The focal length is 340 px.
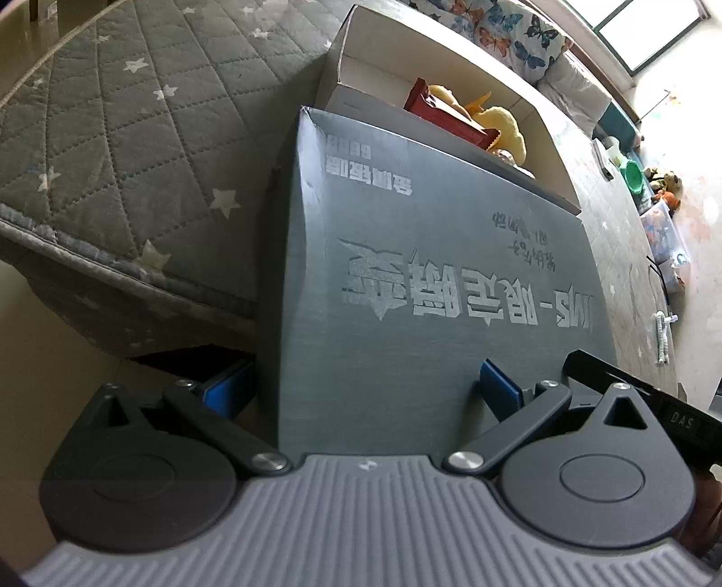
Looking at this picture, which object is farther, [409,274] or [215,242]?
[215,242]

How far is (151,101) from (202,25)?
0.155m

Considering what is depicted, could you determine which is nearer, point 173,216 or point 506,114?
point 173,216

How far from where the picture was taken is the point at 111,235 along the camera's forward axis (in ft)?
0.559

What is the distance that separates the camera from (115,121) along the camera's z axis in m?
0.191

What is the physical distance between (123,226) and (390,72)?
35.0cm

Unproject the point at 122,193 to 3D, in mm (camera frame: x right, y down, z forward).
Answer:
(-169, -62, 181)

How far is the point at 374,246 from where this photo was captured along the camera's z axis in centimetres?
15.4

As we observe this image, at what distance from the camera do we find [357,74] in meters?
0.333

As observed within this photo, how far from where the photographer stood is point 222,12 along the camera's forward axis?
0.291 meters

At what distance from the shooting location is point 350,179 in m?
0.160

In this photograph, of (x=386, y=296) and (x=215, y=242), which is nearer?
(x=386, y=296)

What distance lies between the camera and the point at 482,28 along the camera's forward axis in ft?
4.883

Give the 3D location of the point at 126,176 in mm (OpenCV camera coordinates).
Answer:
(-172, -76, 186)

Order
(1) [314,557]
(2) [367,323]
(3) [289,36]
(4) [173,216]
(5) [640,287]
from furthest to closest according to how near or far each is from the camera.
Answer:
(5) [640,287]
(3) [289,36]
(4) [173,216]
(2) [367,323]
(1) [314,557]

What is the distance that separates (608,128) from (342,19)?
2661 millimetres

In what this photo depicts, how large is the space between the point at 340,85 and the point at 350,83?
0.147 metres

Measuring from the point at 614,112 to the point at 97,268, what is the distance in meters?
3.069

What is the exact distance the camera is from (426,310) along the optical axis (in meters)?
0.155

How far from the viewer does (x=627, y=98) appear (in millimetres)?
2176

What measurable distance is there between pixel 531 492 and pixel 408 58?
1.417ft

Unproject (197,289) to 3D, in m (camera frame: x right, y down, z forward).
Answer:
(-0.105, 0.003, 0.190)

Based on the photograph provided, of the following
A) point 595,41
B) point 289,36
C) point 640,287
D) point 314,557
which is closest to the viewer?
point 314,557
